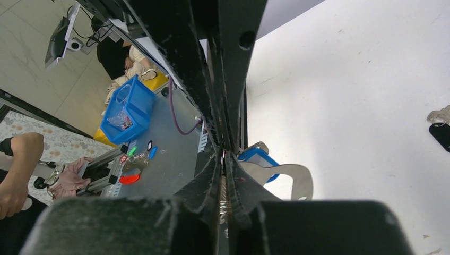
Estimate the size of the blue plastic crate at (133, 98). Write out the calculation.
Actual size ≈ 24.2 cm
Edge pixels: (105, 134), (150, 91)
Size in pixels = √((150 − 105)² + (134 − 91)²) = 62 px
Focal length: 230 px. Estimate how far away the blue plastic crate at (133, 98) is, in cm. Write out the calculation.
Distance from the camera = focal length × actual size ÷ size in pixels = 230 × 24.2 ÷ 62 = 89.8 cm
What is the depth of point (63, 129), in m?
2.295
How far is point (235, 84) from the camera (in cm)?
11.7
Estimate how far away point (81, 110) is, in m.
2.530
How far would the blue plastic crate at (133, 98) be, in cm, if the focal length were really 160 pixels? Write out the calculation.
Distance from the camera = focal length × actual size ÷ size in pixels = 160 × 24.2 ÷ 62 = 62.5 cm
